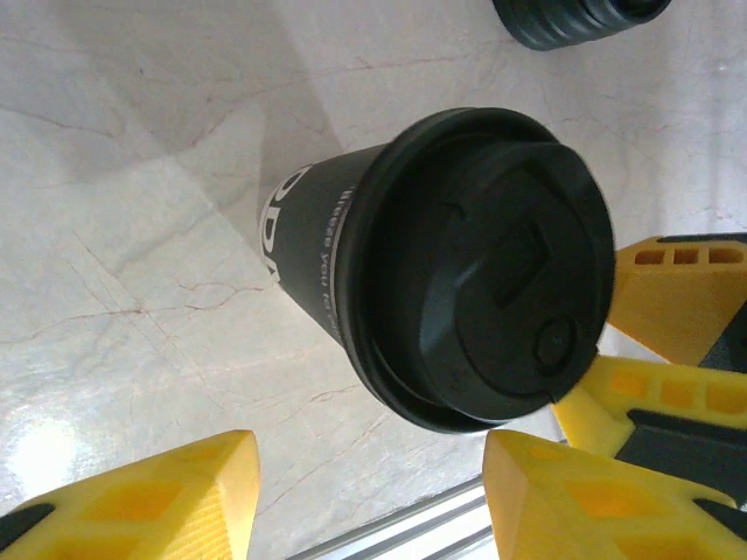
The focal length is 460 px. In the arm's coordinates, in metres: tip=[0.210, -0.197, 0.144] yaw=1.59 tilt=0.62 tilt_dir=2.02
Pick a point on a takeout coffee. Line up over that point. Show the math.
Takeout coffee: at (490, 258)
Spot straight below the gripper: (208, 312)
Gap right in the image ~ 0.037 m
Gap up in the image ~ 0.036 m
Image right, in the arm's axes = (cos(yaw), sin(yaw)) = (cos(1.59), sin(1.59)) = (-0.019, 1.000)
Image up, in the arm's axes = (-sin(yaw), cos(yaw)) = (-1.000, -0.019)
Move = gap right * image right + gap up * image up = 0.037 * (-0.019, 1.000) + 0.036 * (-1.000, -0.019) = (-0.037, 0.036) m
Goal = tip + move = (0.210, -0.197) + (-0.037, 0.036) = (0.173, -0.161) m
Distance to move = sqrt((-0.037)**2 + 0.036**2) = 0.052 m
Lined up to begin with (within 0.02 m)? 0.052 >= 0.02, so no
